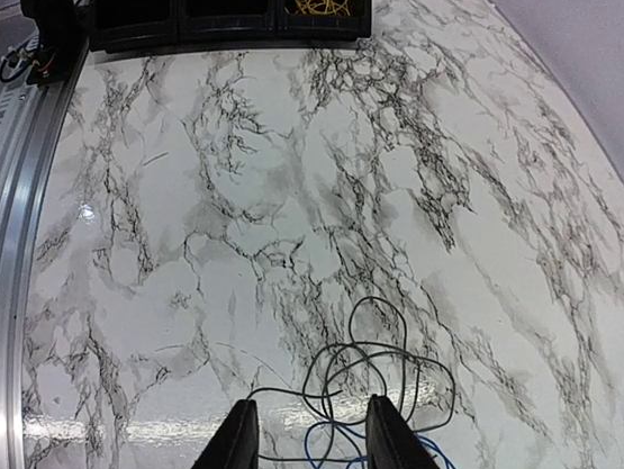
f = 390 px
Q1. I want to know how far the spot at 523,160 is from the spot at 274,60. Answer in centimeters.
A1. 32.5 cm

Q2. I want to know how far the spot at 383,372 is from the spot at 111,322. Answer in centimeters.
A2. 21.7 cm

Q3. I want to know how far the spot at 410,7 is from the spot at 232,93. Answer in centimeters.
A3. 36.5 cm

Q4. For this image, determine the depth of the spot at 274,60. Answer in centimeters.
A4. 44.3 cm

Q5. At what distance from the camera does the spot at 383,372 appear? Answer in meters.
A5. 0.281 m

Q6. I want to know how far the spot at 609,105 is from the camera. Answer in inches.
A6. 17.1 in

